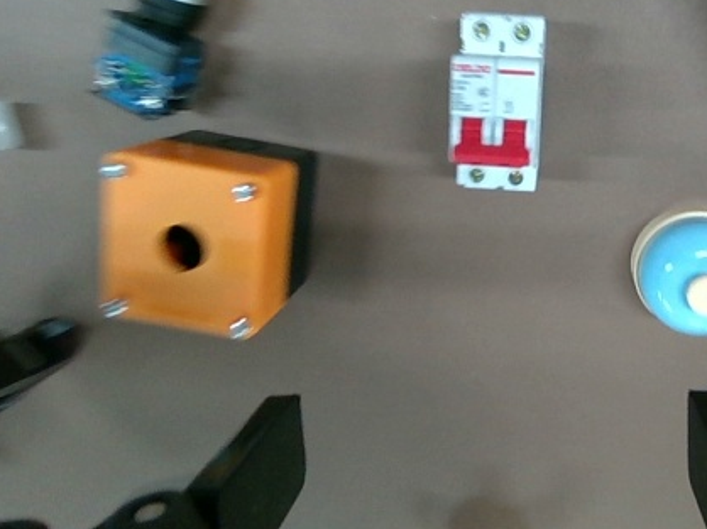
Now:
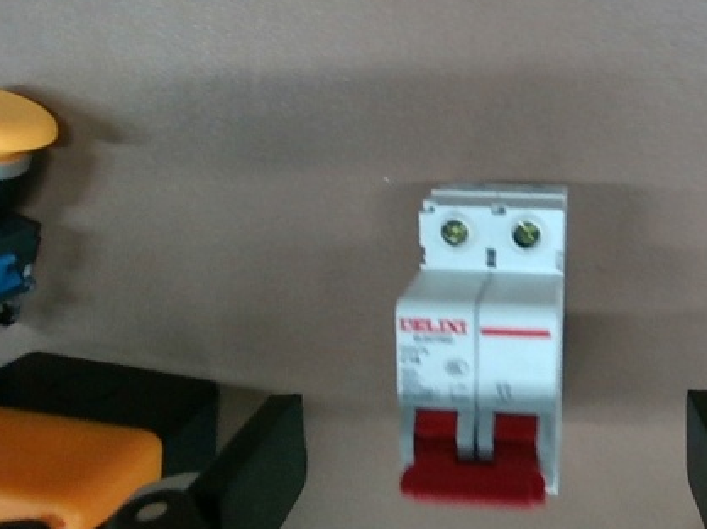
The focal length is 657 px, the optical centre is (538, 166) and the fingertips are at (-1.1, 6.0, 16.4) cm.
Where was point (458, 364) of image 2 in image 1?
[485, 90]
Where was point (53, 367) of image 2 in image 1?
[212, 137]
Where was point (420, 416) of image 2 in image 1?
[463, 120]
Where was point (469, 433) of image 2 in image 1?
[489, 129]
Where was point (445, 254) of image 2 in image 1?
[475, 43]
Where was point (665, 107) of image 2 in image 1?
out of view
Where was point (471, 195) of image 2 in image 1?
[490, 13]
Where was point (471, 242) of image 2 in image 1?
[490, 36]
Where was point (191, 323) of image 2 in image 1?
[305, 111]
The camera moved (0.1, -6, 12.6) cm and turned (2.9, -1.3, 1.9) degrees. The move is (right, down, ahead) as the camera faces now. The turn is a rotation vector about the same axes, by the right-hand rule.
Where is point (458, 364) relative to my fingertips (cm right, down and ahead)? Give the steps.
Match in image 1: (485, 90)
Lens distortion: small
Without the rotation = (485, 90) rotated by (-2.9, 1.3, -1.9) degrees = (498, 125)
Disparity in y = 125 - 364 = -239 px
Pixels from centre = 125 - 166 = -41 px
Depth = (focal length · move down - pixels from centre · move ahead) / disparity = (657 · (-6) - (-41) · 12.6) / (-239) = (-3942 - (-516.6)) / (-239) = -3425.4 / (-239) = 14.3 cm
Right of the camera = (x - centre x) · depth / focal length = (458 - 538) · 14.3 / 657 = -1.7 cm
Down from the camera = (y - centre y) · depth / focal length = (364 - 166) · 14.3 / 657 = 4.3 cm
From the fingertips = (right, down, depth) - fingertips = (-1.7, 4.3, 14.3) - (-1.1, 6.0, 16.4) = (-0.6, -1.7, -2.1) cm
Between the fingers? no
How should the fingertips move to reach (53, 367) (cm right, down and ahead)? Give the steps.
Match in image 1: (212, 137)
Lens distortion: small
Without the rotation = (212, 137) rotated by (-2.9, 1.3, -1.9) degrees = (230, 181)
Disparity in y = 181 - 367 = -186 px
Pixels from centre = 181 - 166 = 15 px
Depth = (focal length · move down - pixels from centre · move ahead) / disparity = (657 · (-6) - 15 · 12.6) / (-186) = (-3942 - 189) / (-186) = -4131 / (-186) = 22.2 cm
Right of the camera ≈ -16.6 cm
Down from the camera ≈ 6.9 cm
From the fingertips = (right, down, depth) - fingertips = (-16.6, 6.9, 22.2) - (-1.1, 6.0, 16.4) = (-15.5, 0.9, 5.8) cm
Between the fingers? no
